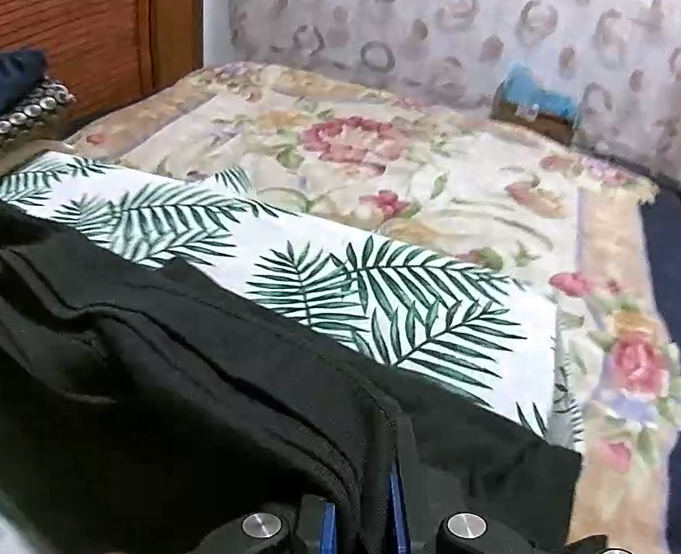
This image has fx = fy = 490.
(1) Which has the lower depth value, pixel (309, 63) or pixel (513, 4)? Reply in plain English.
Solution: Between pixel (309, 63) and pixel (513, 4), the lens is nearest to pixel (513, 4).
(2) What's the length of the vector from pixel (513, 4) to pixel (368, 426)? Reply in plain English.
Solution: As the crow flies, pixel (513, 4) to pixel (368, 426) is 72.9 inches.
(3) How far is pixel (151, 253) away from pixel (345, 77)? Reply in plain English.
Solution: A string stretched from pixel (151, 253) to pixel (345, 77) would measure 69.4 inches.
